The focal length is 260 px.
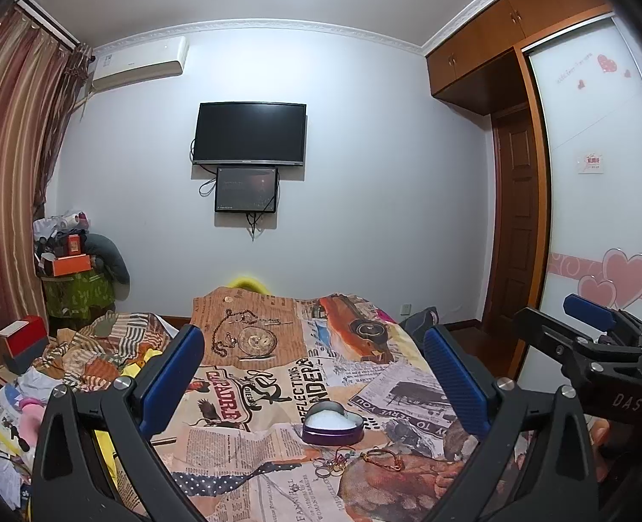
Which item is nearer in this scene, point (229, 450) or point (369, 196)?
point (229, 450)

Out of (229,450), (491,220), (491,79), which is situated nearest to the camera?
(229,450)

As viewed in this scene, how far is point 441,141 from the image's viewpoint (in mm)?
1828

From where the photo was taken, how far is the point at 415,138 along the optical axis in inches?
70.14

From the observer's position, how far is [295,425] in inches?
15.31

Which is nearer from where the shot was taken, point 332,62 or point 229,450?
point 229,450

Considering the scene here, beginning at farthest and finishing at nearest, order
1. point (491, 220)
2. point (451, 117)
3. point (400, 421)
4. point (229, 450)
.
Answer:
point (491, 220) → point (451, 117) → point (400, 421) → point (229, 450)

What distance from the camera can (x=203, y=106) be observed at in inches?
54.78

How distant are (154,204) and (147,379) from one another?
5.991 ft

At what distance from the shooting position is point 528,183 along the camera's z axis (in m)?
1.522

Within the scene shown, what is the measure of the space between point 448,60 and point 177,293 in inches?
105.38

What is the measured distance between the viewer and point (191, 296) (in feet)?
5.388

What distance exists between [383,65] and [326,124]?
786 millimetres

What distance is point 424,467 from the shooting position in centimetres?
27.7

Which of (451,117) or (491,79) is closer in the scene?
(491,79)

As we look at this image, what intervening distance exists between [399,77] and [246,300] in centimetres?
201.1

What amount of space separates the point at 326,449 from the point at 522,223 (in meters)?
2.141

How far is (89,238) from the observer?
117.6cm

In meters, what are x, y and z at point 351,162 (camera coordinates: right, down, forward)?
(0.216, -0.675, 1.720)

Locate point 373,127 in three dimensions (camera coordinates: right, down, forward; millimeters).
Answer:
(389, -968, 1708)

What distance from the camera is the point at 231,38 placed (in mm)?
1382

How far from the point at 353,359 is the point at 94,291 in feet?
5.213

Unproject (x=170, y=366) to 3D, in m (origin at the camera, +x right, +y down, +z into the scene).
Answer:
(-0.056, 0.040, 0.081)
